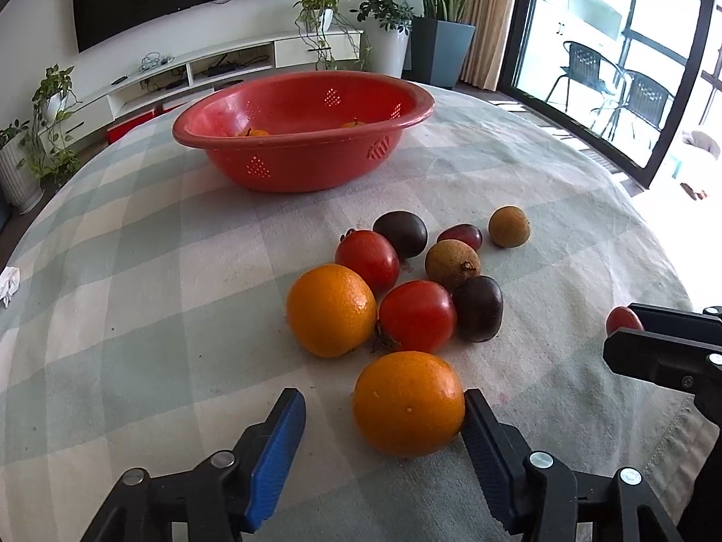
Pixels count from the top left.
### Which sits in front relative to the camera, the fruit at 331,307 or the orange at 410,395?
The orange

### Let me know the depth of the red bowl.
164 millimetres

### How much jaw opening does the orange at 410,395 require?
37 millimetres

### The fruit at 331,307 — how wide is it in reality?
35 millimetres

